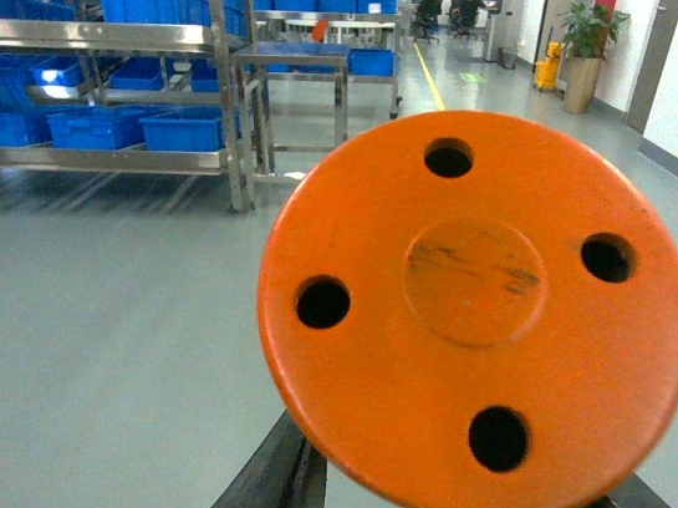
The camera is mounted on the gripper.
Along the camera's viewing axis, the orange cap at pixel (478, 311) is 7.6 centimetres out.
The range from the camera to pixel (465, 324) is 7.6 centimetres.
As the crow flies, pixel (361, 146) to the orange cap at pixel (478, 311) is 3.3 centimetres.
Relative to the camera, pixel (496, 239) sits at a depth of 8.0 centimetres.
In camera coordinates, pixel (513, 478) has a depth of 6.6 centimetres.
